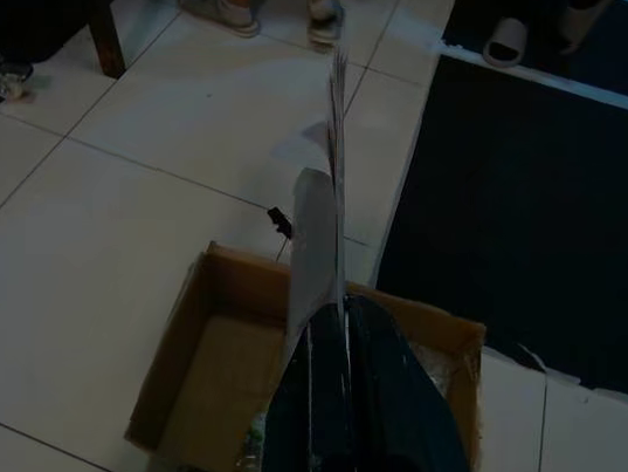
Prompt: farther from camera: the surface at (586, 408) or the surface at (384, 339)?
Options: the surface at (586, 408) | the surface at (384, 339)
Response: the surface at (586, 408)

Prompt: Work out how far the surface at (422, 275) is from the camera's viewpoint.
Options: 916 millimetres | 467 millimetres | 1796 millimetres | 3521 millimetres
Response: 916 millimetres

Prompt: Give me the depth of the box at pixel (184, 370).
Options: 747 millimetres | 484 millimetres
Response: 747 millimetres

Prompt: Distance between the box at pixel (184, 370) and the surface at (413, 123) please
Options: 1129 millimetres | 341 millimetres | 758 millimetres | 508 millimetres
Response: 758 millimetres

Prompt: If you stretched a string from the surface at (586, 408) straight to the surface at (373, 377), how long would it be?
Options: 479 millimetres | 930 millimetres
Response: 930 millimetres

